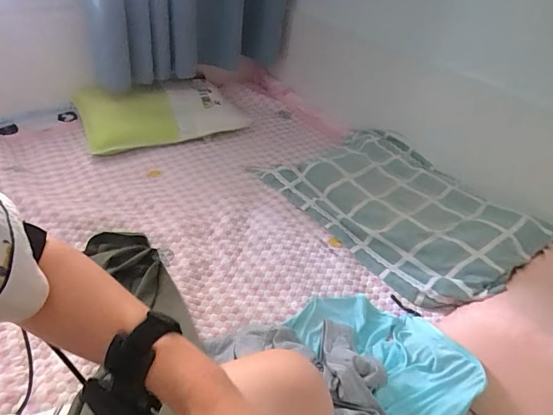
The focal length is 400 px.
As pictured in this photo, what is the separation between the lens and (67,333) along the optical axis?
29.8 centimetres

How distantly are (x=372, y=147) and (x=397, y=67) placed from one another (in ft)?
0.69

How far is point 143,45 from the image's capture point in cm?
97.5

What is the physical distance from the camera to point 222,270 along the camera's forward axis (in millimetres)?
716

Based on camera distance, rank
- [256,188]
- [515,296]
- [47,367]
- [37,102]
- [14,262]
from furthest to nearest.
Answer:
[37,102], [256,188], [515,296], [47,367], [14,262]

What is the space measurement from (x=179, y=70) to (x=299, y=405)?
1015 millimetres

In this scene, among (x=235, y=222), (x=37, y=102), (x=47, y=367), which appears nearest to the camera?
(x=47, y=367)

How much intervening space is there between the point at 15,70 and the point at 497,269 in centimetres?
121.6

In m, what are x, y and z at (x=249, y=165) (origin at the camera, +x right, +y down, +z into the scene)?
(-0.068, -0.106, 0.991)

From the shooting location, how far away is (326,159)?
95.3 centimetres

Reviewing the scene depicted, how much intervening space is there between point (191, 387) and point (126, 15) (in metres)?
0.94

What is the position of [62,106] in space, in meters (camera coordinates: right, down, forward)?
(-0.587, -0.277, 1.049)

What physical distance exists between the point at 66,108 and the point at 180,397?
3.343 feet

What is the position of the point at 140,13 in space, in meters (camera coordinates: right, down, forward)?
(-0.329, -0.468, 0.934)

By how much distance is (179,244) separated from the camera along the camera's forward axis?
0.73 meters

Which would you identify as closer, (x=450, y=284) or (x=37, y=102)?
(x=450, y=284)

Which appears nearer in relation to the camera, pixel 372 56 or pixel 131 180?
pixel 131 180

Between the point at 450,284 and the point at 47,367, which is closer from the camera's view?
the point at 47,367

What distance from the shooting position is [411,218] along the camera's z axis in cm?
80.4

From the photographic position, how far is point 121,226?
75.6 cm

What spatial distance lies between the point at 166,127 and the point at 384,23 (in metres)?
0.55

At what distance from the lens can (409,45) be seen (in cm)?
94.6

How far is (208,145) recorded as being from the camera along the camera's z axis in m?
1.03
